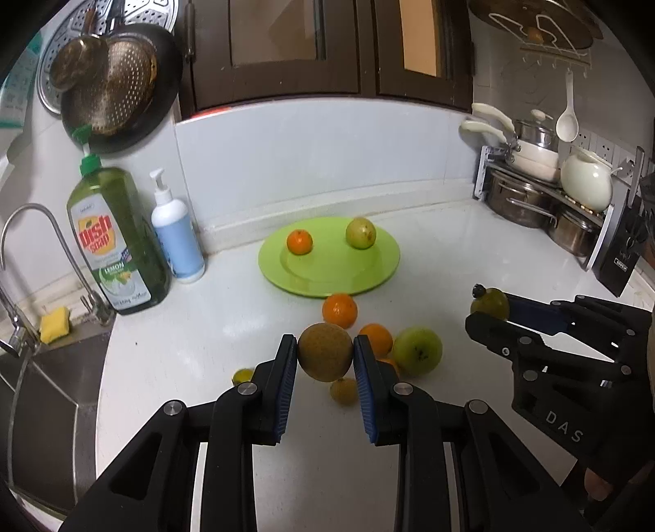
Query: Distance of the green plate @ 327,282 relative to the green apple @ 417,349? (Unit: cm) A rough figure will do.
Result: Roughly 17 cm.
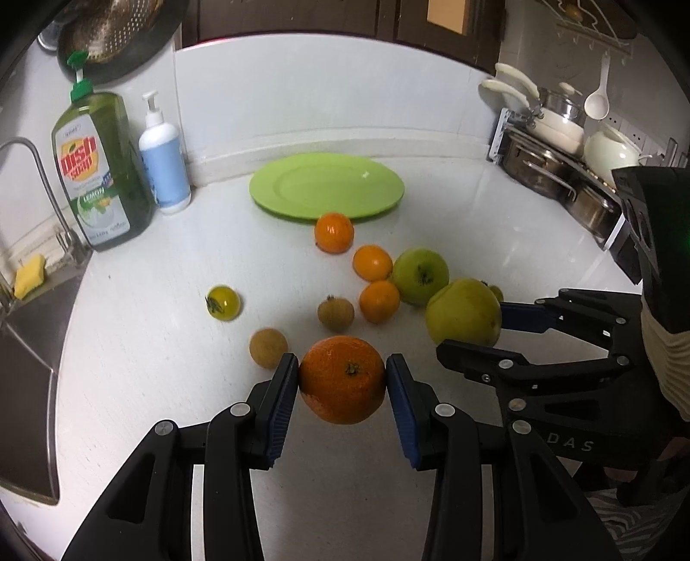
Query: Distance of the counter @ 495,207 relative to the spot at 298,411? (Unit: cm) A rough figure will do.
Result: Roughly 44 cm.
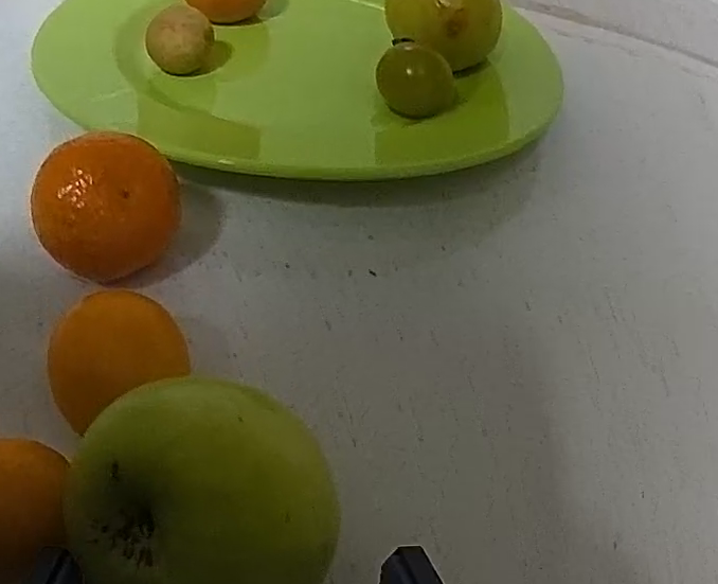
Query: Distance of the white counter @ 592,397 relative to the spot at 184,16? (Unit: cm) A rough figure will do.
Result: Roughly 20 cm.
